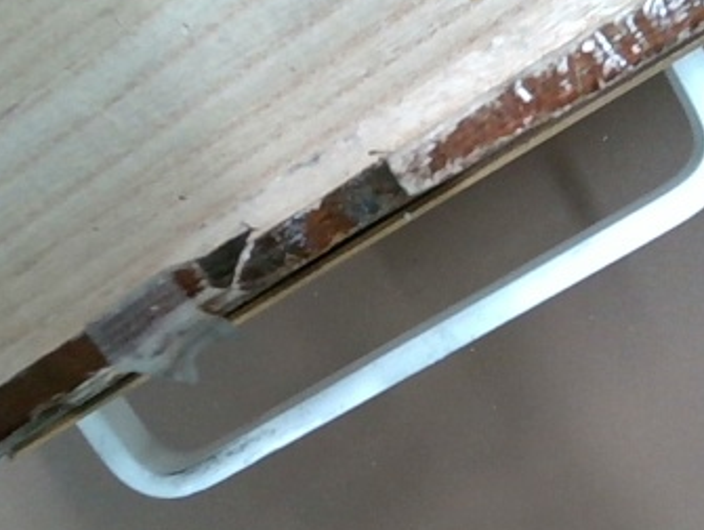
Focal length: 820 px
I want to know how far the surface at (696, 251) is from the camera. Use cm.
About 30.3 cm.
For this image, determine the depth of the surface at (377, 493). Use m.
Its depth is about 0.348 m.
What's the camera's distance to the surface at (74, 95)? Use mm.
Roughly 226 mm.
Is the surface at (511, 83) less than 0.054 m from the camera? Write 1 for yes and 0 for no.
0
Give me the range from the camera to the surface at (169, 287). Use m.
Roughly 0.151 m from the viewpoint.
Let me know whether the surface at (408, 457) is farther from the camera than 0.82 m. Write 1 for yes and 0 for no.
0
